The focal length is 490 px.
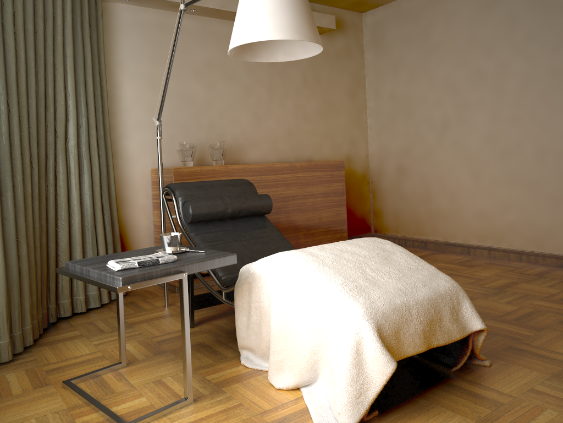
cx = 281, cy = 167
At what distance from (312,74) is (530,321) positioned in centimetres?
303

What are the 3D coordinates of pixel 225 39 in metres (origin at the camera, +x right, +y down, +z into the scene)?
(-0.49, -1.12, 4.25)

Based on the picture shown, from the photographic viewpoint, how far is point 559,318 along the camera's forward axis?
2.57 metres

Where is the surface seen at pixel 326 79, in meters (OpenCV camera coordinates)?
(0.46, -0.90, 4.93)

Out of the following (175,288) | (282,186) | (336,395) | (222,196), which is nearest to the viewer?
(336,395)

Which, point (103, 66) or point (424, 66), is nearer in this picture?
point (103, 66)

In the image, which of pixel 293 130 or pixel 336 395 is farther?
pixel 293 130

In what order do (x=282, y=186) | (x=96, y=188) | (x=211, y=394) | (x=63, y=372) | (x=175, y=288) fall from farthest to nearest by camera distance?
(x=282, y=186)
(x=175, y=288)
(x=96, y=188)
(x=63, y=372)
(x=211, y=394)

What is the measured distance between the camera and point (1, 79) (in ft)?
7.78

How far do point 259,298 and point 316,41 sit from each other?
1.16 meters

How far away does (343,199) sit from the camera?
4428 mm

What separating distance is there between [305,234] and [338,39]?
2.12m

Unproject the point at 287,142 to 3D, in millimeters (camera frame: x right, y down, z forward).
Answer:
(60, -241, 4622)

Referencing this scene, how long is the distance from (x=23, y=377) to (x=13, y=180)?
940 millimetres

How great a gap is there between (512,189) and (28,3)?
146 inches

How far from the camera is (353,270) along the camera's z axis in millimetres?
1912

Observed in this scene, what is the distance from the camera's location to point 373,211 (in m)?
5.26

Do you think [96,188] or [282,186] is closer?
[96,188]

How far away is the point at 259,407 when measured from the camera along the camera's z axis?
177cm

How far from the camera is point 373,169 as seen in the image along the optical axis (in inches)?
206

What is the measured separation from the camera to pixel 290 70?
4658mm

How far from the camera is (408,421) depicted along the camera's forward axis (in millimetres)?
1630

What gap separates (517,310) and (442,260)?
142 cm
